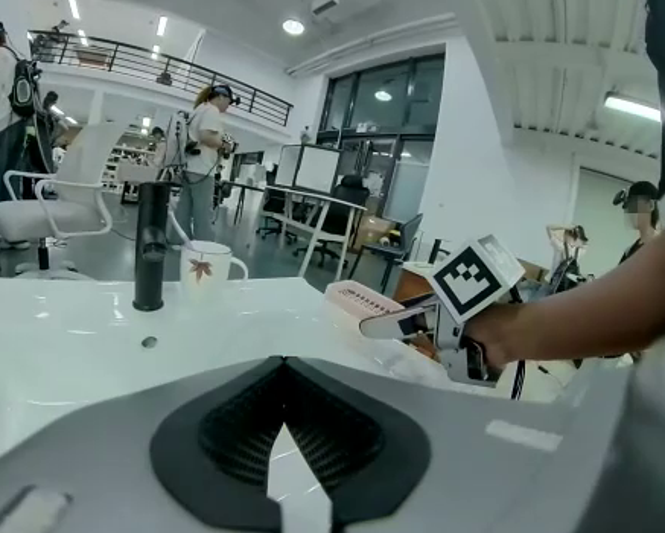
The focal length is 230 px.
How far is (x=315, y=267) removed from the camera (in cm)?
253.7

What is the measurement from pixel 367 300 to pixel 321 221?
4.832 ft

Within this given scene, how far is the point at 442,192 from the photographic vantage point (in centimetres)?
379.1

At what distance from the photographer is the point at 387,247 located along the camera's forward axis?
2210 mm

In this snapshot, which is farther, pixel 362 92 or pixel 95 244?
pixel 362 92

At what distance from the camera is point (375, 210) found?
16.476ft

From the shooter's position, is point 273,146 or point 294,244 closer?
point 294,244

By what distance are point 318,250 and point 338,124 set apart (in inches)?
171.86

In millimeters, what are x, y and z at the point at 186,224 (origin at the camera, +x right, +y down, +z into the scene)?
(-1198, -342, 1629)

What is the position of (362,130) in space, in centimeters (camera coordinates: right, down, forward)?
(82.9, -318.7, 501.2)

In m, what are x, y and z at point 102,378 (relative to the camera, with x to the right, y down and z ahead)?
(-0.203, 0.112, 0.136)

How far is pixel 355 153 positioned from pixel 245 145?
10.394 ft

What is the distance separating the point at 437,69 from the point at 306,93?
3.613 metres

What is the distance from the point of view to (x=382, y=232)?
4517 millimetres

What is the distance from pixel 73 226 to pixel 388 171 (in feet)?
16.887

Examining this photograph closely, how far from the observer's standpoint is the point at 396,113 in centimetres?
454.2

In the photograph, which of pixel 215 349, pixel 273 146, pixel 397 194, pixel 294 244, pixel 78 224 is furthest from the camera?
pixel 273 146

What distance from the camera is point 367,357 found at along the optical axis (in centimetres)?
33.7

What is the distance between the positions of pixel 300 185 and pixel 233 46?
5.777m

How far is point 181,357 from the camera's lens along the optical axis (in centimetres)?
21.5

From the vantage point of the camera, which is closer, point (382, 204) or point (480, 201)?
point (480, 201)

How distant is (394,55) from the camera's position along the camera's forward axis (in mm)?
4048

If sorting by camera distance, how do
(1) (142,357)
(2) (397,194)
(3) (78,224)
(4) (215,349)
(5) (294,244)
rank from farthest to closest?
(2) (397,194), (5) (294,244), (3) (78,224), (4) (215,349), (1) (142,357)
